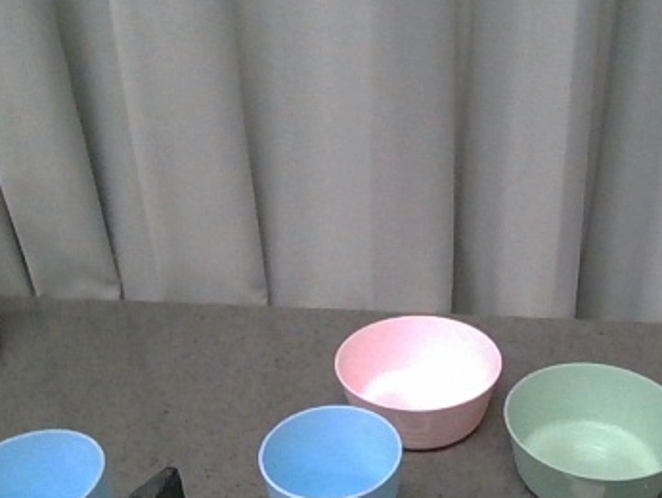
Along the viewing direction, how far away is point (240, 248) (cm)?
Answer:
69.9 cm
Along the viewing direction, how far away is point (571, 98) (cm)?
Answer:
58.5 cm
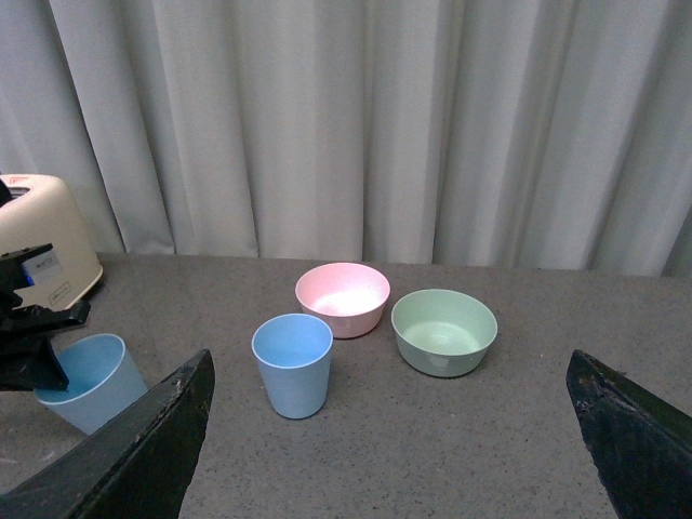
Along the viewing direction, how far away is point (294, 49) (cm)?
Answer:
53.8 cm
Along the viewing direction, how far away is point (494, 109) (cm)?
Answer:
58.8 cm
